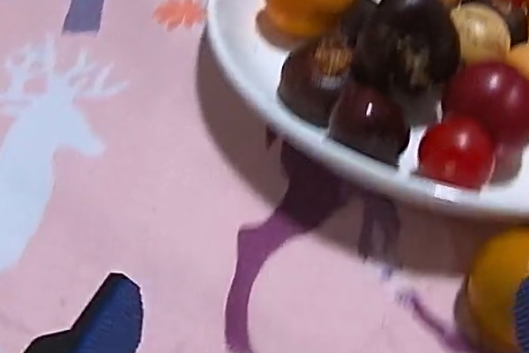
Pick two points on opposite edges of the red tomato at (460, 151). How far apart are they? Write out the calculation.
Physical size ≈ 2.8 cm
Edge pixels: (420, 143), (495, 159)
Size in the image = √((495 - 420)² + (159 - 143)²) = 77 px
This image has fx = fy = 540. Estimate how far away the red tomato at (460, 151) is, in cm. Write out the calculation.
Distance from the camera = focal length · physical size / size in the image = 540 · 2.8 / 77 = 19.6 cm
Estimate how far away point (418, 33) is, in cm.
20.8
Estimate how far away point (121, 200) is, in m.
0.201
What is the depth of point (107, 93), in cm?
24.4
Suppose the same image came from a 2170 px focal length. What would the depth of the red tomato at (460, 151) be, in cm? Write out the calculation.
Distance from the camera = focal length · physical size / size in the image = 2170 · 2.8 / 77 = 78.9 cm
